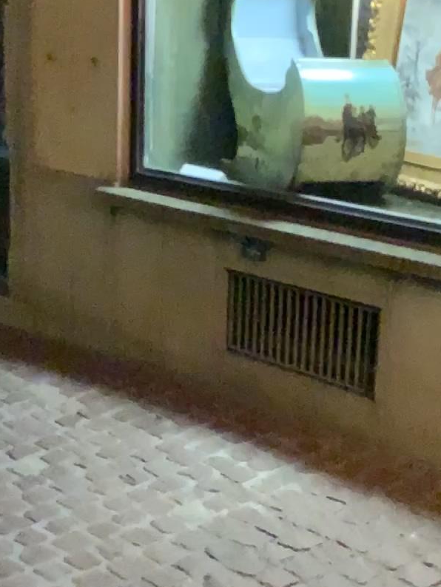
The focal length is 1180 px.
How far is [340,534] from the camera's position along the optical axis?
10.5ft

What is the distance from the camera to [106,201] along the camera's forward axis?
4561mm

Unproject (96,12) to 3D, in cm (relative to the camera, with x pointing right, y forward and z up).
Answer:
(-47, 443, 105)

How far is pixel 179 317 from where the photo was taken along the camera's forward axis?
4406 millimetres

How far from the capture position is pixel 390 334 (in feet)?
12.3

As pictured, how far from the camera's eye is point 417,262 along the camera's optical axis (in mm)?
3560

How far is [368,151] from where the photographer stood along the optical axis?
13.5 ft

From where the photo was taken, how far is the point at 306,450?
12.2 feet

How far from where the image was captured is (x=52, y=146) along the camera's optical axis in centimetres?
476

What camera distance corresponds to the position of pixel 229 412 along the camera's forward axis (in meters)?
4.02
